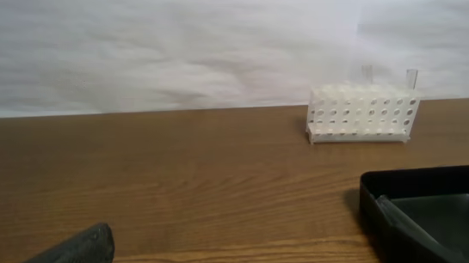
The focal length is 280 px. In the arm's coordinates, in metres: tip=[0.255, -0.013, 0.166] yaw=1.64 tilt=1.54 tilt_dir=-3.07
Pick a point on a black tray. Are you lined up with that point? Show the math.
Black tray: pixel (445, 213)
Going straight down, the gripper lands: below the image
Gap right in the image ≈ 0.241 m
Gap up in the image ≈ 0.201 m
Image right, in the arm's axes = (cos(yaw), sin(yaw)) = (cos(1.64), sin(1.64)) = (-0.069, 0.998)
Image up, in the arm's axes = (-sin(yaw), cos(yaw)) = (-0.998, -0.069)
Move = gap right × image right + gap up × image up = 0.241 × (-0.069, 0.998) + 0.201 × (-0.998, -0.069) = (-0.217, 0.227) m
Target = tip + move = (0.255, -0.013) + (-0.217, 0.227) = (0.038, 0.214) m
Length of the move = √((-0.217)² + 0.227²) = 0.314 m
Lined up (within 0.02 m)? 0.314 ≥ 0.02, so no
